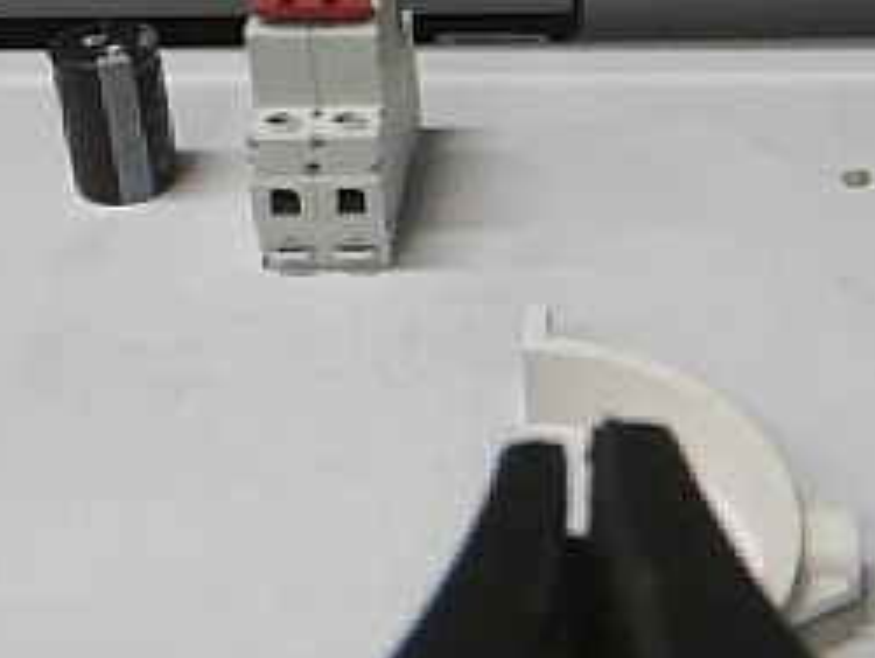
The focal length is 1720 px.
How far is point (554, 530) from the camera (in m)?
0.098
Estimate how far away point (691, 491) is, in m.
0.104
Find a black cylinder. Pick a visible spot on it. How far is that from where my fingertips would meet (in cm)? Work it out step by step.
Where the fingertips would meet: at (627, 569), depth ~ 11.7 cm
Black cylinder: at (110, 75), depth ~ 47.9 cm
Ahead = object depth - fingertip depth = 47.9 - 11.7 = 36.2 cm
Right of the fingertips ~ -13.4 cm
Down from the fingertips ~ -3.8 cm
Straight-line distance = sqrt(ahead**2 + right**2 + down**2) = sqrt(36.2**2 + (-13.4)**2 + (-3.8)**2) = 38.8 cm
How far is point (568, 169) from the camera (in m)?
0.510
